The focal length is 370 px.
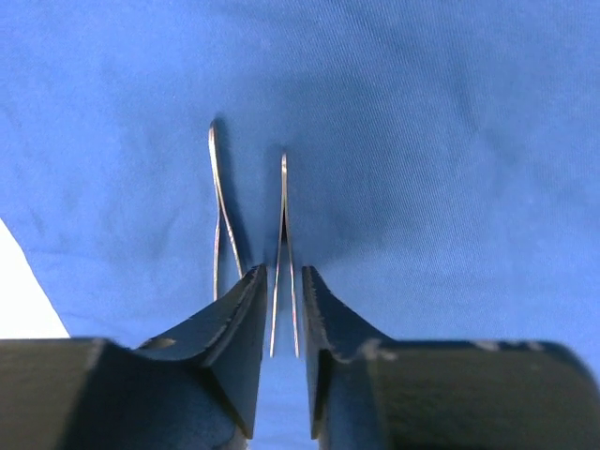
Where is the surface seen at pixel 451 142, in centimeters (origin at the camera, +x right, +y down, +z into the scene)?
(5.0, -2.8, 12.1)

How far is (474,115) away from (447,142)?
0.036ft

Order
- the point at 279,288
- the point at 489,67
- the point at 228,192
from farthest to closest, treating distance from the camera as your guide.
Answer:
the point at 279,288, the point at 228,192, the point at 489,67

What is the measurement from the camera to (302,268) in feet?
0.514

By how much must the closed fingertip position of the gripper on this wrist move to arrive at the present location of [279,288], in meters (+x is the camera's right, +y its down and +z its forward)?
(-0.003, 0.009, 0.015)

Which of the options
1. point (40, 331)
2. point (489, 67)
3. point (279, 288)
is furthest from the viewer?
point (40, 331)

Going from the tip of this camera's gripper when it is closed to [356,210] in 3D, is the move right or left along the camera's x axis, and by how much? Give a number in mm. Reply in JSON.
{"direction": "right", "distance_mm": 27}

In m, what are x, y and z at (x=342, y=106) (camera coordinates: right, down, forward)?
(0.014, -0.038, 0.115)

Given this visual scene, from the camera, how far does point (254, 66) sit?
10.8 cm

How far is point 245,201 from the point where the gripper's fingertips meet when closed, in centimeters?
3.4

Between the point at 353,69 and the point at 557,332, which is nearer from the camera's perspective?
the point at 353,69

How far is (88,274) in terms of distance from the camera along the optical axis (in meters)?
0.161

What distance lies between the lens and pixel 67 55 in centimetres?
10.7

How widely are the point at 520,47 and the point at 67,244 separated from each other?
0.574ft

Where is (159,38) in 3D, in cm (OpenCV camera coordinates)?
(-3.9, -5.4, 10.4)

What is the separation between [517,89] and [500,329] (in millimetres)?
118

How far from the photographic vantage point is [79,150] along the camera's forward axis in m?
0.126

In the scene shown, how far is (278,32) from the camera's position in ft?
0.336

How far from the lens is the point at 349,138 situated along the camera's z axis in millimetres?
121

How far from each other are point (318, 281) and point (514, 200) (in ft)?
0.257

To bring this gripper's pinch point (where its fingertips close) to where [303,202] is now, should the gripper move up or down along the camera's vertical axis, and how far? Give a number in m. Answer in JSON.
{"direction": "up", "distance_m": 0.027}

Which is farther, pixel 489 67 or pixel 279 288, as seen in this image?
pixel 279 288

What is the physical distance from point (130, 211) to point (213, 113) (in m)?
0.053

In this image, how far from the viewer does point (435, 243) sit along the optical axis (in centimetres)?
14.7

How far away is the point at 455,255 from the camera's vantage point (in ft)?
0.493

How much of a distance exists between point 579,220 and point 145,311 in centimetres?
18.9
